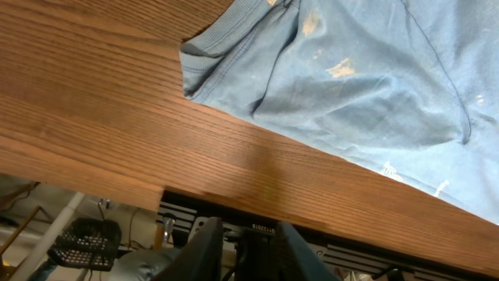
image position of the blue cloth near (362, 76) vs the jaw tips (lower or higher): higher
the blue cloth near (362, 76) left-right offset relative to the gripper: right by 10.1 cm
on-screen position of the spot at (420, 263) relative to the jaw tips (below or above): below
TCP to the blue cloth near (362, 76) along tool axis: 15.8 cm
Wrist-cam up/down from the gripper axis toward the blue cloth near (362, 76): up
